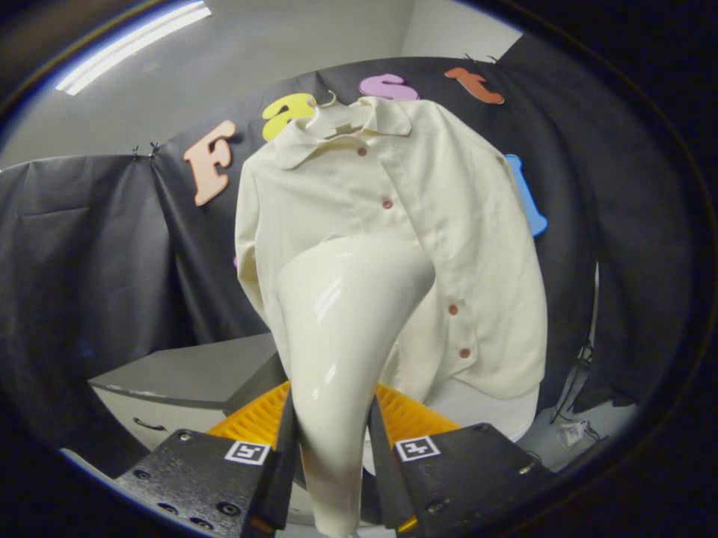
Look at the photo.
1. Tell me how much more distant point (485,183) is than the cabinet @ (187,388).
Roughly 8.6 cm farther from the camera.
2. Tell me how much more distant the shirt @ (404,223) is than the garment steamer @ (345,329).
Roughly 20.1 cm farther from the camera.
3. Tell me how much more distant point (185,248) is than point (428,113).
Roughly 33.0 cm farther from the camera.
4. Tell me how much more distant point (137,228) is than point (400,426).
Roughly 50.4 cm farther from the camera.
5. Point (443,397) — depth?
Close to 31.3 cm.
6. Point (400,426) from point (428,113), distance?
46.3 cm or so.
7. What's the distance from my viewpoint to point (295,144)?
Somewhere near 30.9 cm.
